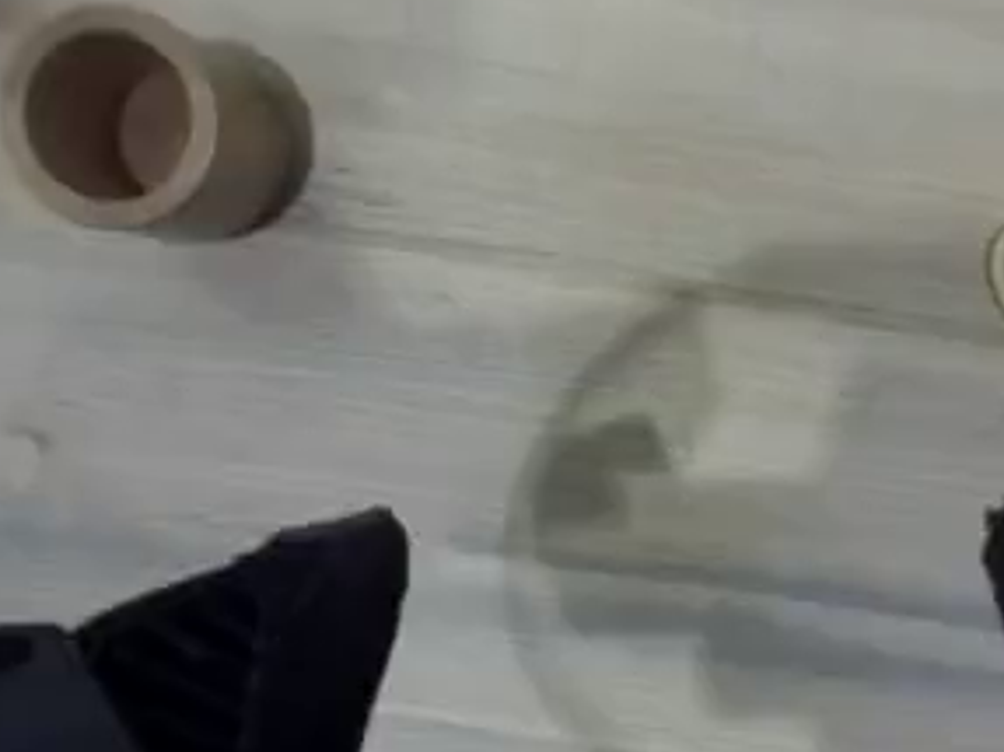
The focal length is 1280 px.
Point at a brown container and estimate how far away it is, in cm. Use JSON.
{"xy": [127, 120], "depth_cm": 39.4}
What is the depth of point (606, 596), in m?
0.404
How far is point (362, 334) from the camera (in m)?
0.396
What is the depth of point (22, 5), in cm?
38.5
